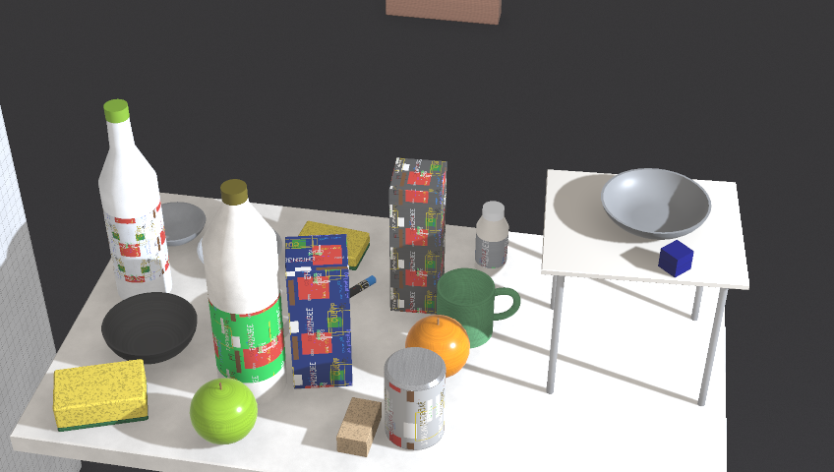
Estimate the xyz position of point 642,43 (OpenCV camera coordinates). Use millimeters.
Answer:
(642, -547, 3735)

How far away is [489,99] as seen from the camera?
3498mm

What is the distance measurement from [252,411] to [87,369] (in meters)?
0.232

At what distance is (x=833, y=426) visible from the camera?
2.572 m

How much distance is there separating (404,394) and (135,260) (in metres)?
0.452

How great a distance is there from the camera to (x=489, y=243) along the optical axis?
5.988ft

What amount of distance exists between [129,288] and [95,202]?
4.585ft

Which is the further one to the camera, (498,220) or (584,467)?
(498,220)

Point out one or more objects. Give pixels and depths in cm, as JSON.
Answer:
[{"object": "block", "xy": [676, 259], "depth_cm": 150.8}, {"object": "can", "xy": [414, 398], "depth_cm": 154.3}]

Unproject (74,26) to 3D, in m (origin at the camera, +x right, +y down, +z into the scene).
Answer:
(-0.992, -0.608, 3.797)

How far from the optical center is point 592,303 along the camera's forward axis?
1819 mm

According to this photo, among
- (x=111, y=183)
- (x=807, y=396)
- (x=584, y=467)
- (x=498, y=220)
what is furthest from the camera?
(x=807, y=396)

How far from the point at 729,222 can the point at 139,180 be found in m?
0.749

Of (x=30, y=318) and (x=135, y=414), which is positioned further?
(x=30, y=318)

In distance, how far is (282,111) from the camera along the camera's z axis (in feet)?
11.311

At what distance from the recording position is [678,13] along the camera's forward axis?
3.877m

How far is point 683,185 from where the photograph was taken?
1.629 m

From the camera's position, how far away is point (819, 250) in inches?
118.26
